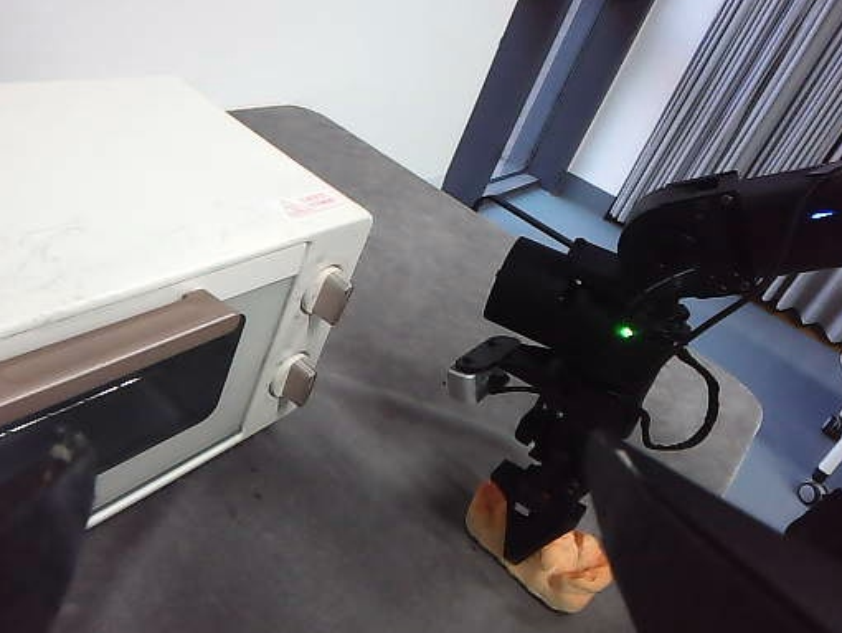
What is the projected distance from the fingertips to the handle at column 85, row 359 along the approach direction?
17.2 centimeters
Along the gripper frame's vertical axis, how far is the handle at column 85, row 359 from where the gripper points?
down: 6.9 centimeters
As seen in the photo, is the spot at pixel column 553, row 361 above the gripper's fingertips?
yes
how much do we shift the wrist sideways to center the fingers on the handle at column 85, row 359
left: 10.7 centimeters
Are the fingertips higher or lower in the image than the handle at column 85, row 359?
lower
